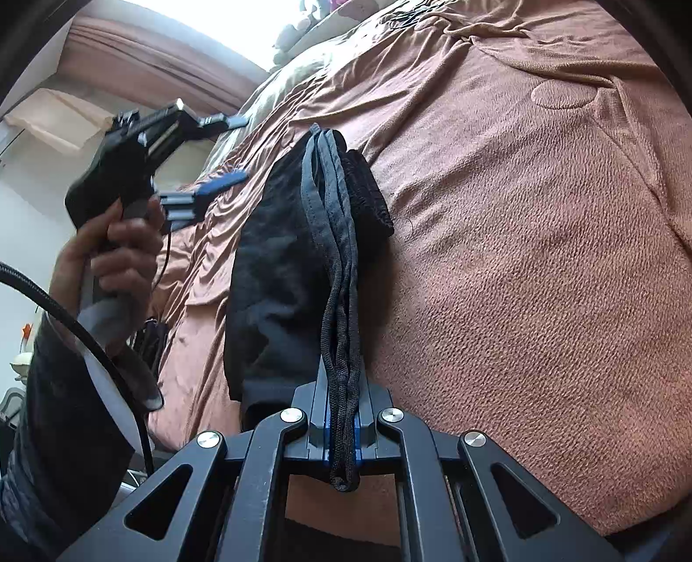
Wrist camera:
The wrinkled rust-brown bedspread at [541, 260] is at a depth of twelve centimetres.
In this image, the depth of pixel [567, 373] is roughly nine centimetres.
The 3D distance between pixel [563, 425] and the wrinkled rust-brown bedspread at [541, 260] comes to nine centimetres.
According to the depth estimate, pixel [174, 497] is four centimetres from the camera.
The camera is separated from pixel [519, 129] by sixteen centimetres.
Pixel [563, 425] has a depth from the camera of eight centimetres.
